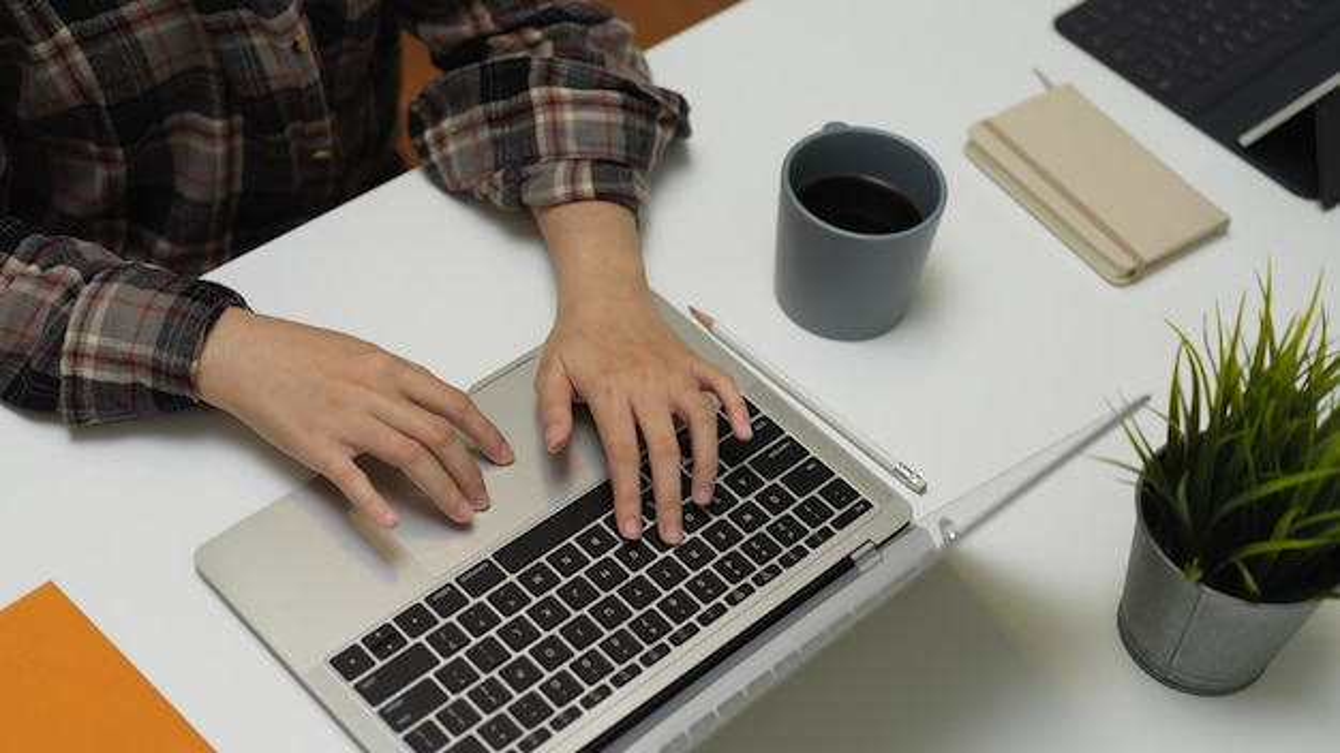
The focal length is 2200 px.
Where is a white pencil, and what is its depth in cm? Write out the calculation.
Location: (812, 403)
Edge pixels: (690, 309), (923, 490)
Size in pixels = √((923 − 690)² + (490 − 309)²) = 295 px
Actual size ≈ 15.2 cm
Depth = focal length × actual size / size in pixels = 2200 × 15.2 / 295 = 113.4 cm
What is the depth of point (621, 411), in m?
1.121
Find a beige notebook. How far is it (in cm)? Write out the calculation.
Location: (1092, 185)
Edge pixels: (987, 118), (1193, 247)
Size in pixels = √((1193 − 987)² + (247 − 118)²) = 243 px
Actual size ≈ 13.9 cm
Depth = focal length × actual size / size in pixels = 2200 × 13.9 / 243 = 125.8 cm
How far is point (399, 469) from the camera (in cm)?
110.0
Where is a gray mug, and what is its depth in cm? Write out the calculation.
Location: (855, 229)
Edge pixels: (831, 336), (876, 129)
Size in pixels = √((876 − 831)² + (336 − 129)²) = 212 px
Actual size ≈ 11.3 cm
Depth = focal length × actual size / size in pixels = 2200 × 11.3 / 212 = 117.3 cm
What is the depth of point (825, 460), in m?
1.119
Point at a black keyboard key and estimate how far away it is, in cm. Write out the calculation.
Location: (555, 529)
Edge pixels: (504, 565), (611, 490)
Size in pixels = √((611 − 504)² + (565 − 490)²) = 131 px
Actual size ≈ 6.4 cm
Depth = focal length × actual size / size in pixels = 2200 × 6.4 / 131 = 107.5 cm
